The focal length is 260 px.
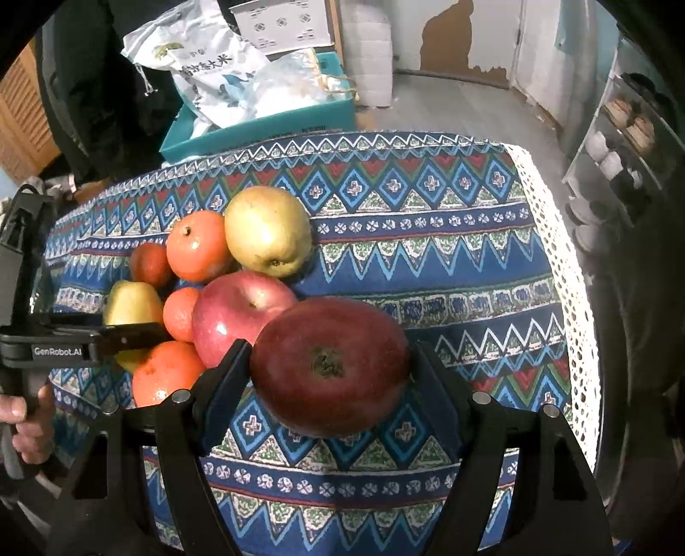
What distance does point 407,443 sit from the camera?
143mm

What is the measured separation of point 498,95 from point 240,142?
141.8 centimetres

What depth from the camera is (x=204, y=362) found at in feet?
0.479

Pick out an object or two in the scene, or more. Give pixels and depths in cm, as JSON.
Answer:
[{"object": "dark apple", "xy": [329, 363], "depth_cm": 8.9}, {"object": "teal bin", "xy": [257, 128], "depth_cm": 35.9}, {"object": "printed rice sack", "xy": [206, 72], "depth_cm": 33.4}, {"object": "paler apple", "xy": [240, 312], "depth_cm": 14.0}]

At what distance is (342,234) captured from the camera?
8.78 inches

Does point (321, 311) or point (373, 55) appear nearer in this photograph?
point (321, 311)

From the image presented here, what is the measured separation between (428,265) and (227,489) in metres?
0.228

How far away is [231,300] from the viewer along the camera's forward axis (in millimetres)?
144

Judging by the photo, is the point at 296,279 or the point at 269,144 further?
the point at 269,144

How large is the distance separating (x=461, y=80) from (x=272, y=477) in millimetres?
1718

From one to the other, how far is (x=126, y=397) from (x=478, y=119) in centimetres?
132.3

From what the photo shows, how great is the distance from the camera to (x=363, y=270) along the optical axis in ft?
0.680

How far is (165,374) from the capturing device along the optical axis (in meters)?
0.133

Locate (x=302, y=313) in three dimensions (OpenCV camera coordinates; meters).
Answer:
(-0.011, 0.014, 0.104)

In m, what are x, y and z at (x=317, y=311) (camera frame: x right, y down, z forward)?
(-0.006, 0.014, 0.104)

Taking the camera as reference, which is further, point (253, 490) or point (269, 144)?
point (269, 144)

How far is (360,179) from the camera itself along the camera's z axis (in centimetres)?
23.8

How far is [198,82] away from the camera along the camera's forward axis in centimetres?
34.0
